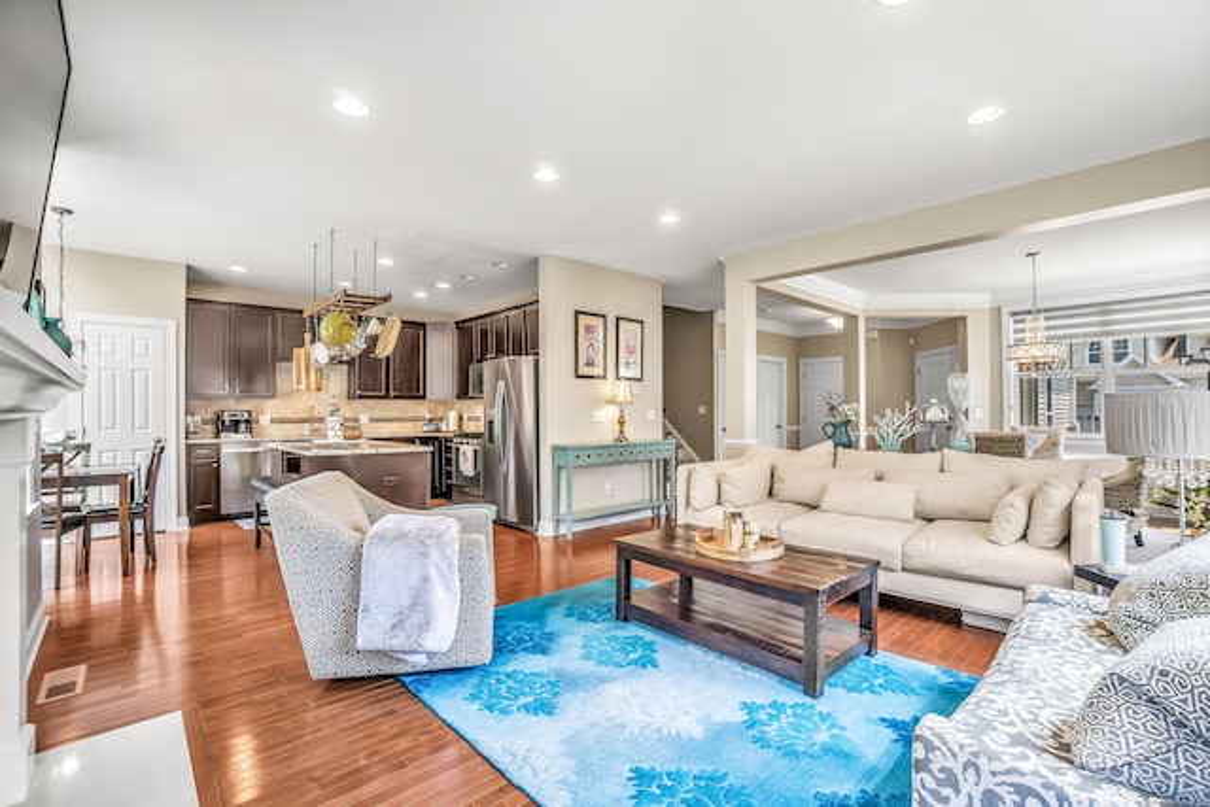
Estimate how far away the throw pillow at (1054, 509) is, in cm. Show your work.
Edges: (1058, 477), (1044, 549)
Physical size ≈ 38.0 cm
Apparent size = sqrt((1058 - 1044)^2 + (549 - 477)^2) = 73 px
Focal length ≈ 570 px
Distance from the camera = focal length * physical size / apparent size = 570 * 38.0 / 73 = 296.7 cm
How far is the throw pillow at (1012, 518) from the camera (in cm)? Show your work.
Edges: (1022, 483), (1006, 545)
Physical size ≈ 34.6 cm
Apparent size = sqrt((1022 - 1006)^2 + (545 - 483)^2) = 64 px
Distance from the camera = focal length * physical size / apparent size = 570 * 34.6 / 64 = 308.2 cm
